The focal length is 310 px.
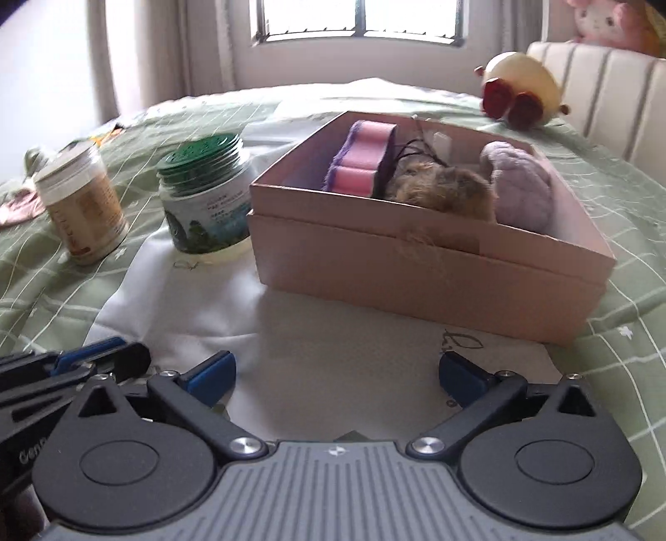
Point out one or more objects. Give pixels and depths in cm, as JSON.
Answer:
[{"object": "open pink box", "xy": [416, 275], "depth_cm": 14.8}, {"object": "lilac plush", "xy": [520, 187], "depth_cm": 18.8}]

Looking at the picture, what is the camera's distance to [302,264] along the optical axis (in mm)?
166

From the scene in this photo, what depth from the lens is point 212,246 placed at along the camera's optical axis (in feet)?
0.659

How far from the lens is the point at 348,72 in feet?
5.501

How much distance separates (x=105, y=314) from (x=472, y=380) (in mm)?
222

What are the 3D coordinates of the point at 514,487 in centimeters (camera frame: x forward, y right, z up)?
(3.9, 3.1, -3.7)

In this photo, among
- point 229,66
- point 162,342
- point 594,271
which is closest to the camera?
point 594,271

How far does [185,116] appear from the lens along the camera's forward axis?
691 millimetres

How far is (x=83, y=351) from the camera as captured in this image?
12.3 centimetres

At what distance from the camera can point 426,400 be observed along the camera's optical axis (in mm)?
130

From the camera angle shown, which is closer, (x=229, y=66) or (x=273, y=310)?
(x=273, y=310)

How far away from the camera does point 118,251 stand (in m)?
0.229

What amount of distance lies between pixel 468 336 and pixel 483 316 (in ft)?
0.045

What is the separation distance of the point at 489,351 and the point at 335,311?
88 mm

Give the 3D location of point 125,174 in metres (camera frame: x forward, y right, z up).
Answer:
(0.372, -0.325, 0.164)

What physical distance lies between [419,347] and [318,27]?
2.198 meters

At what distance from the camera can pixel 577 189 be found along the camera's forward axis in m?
0.315

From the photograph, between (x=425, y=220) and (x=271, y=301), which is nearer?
(x=425, y=220)
